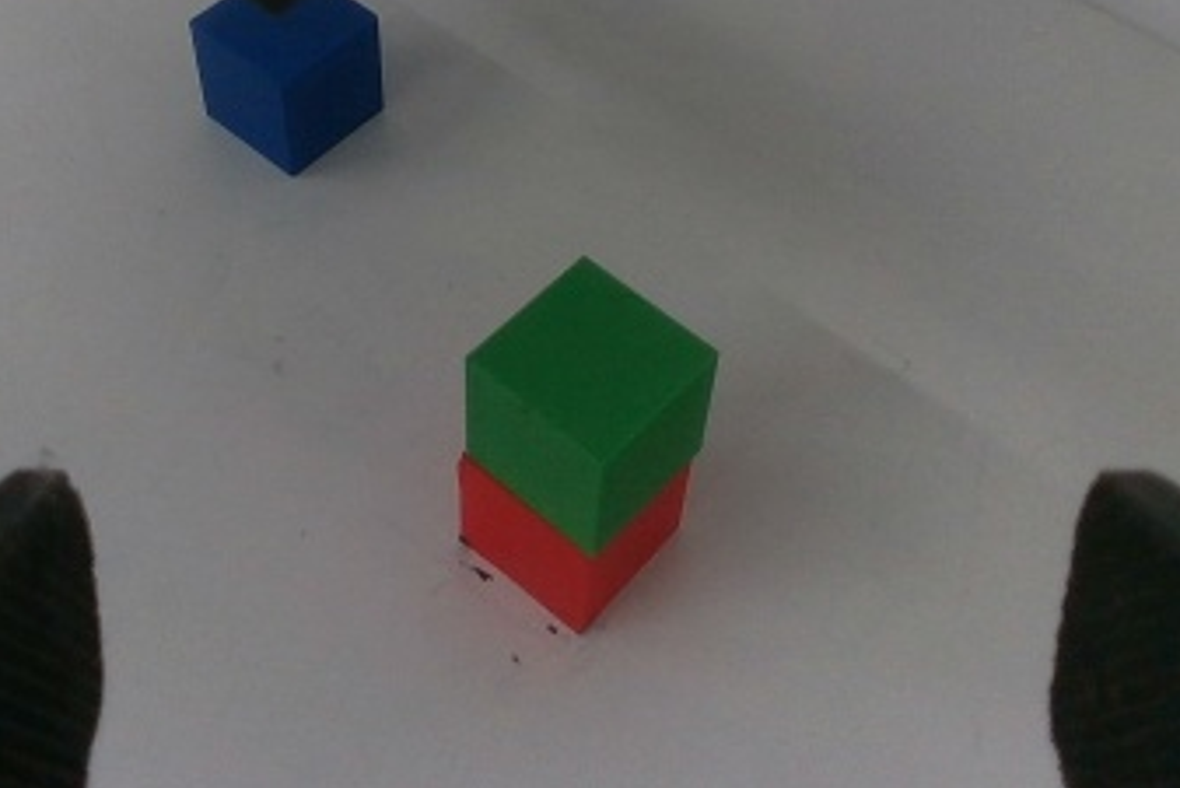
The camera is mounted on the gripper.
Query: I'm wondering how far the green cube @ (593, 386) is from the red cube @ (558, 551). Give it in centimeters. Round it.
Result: Somewhere around 7 centimeters.
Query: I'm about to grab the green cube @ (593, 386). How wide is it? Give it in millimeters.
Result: It's about 67 millimeters across.
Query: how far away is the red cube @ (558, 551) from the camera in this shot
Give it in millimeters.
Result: It's 459 millimeters away.
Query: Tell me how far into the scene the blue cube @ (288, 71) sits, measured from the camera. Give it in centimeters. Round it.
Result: I'd estimate 56 centimeters.
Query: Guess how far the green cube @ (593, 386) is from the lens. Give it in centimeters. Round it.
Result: 42 centimeters, roughly.
